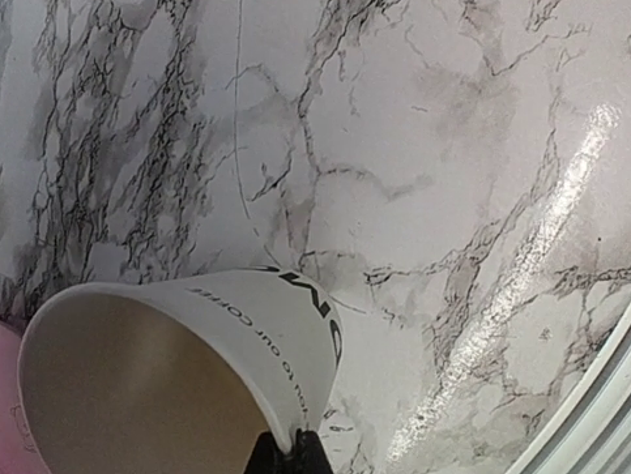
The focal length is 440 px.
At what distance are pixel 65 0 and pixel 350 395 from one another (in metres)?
0.302

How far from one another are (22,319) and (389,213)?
0.261 metres

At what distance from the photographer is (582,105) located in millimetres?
186

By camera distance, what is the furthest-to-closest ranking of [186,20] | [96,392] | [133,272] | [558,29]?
[133,272]
[186,20]
[558,29]
[96,392]

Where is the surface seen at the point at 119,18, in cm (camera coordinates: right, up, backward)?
(-11.6, 13.1, -22.4)

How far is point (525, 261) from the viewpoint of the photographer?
0.201 meters

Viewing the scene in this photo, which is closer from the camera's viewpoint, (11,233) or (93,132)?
(93,132)

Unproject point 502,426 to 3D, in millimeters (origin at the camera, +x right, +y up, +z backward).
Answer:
(103, -104, -213)

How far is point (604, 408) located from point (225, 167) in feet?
0.823

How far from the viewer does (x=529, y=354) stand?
206mm

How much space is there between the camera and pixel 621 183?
187 millimetres

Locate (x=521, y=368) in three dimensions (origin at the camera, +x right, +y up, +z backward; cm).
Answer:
(10.8, -6.9, -20.7)

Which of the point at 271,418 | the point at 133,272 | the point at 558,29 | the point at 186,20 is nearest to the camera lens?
the point at 271,418

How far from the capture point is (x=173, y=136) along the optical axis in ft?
0.741

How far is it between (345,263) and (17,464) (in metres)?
0.330

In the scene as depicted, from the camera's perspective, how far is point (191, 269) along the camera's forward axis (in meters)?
0.233

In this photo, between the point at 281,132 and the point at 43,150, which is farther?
the point at 43,150

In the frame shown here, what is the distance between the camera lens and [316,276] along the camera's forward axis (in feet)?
0.724

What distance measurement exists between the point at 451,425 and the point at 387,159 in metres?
0.144

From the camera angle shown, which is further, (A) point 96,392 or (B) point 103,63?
(B) point 103,63

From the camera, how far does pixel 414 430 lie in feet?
0.728

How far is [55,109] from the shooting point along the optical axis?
0.239m

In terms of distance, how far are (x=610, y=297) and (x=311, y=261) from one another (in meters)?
0.160
